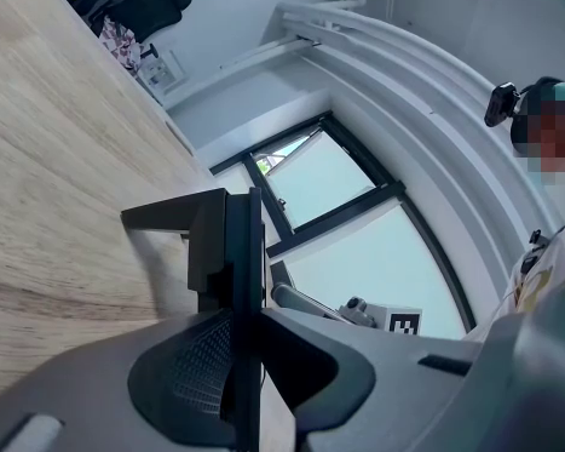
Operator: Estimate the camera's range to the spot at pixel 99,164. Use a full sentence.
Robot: By my estimate, the spot at pixel 99,164 is 0.11 metres from the camera.
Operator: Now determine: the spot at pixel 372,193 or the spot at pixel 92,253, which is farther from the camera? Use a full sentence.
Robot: Of the spot at pixel 372,193 and the spot at pixel 92,253, the one with the larger depth is the spot at pixel 372,193.
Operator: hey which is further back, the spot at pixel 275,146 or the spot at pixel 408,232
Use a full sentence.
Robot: Between the spot at pixel 275,146 and the spot at pixel 408,232, the object deeper in the scene is the spot at pixel 275,146.
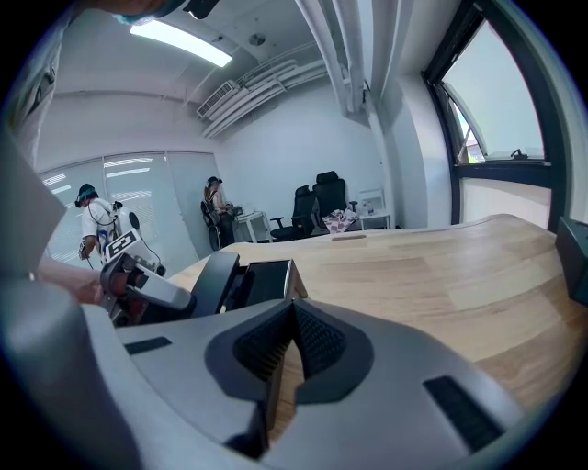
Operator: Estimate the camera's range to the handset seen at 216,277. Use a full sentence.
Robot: By my estimate, the handset seen at 216,277 is 0.18 metres from the camera.
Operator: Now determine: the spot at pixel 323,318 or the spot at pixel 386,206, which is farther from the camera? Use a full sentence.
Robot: Of the spot at pixel 323,318 and the spot at pixel 386,206, the one with the larger depth is the spot at pixel 386,206.
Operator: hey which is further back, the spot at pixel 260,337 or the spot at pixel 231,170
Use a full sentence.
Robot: Between the spot at pixel 260,337 and the spot at pixel 231,170, the object deeper in the scene is the spot at pixel 231,170.
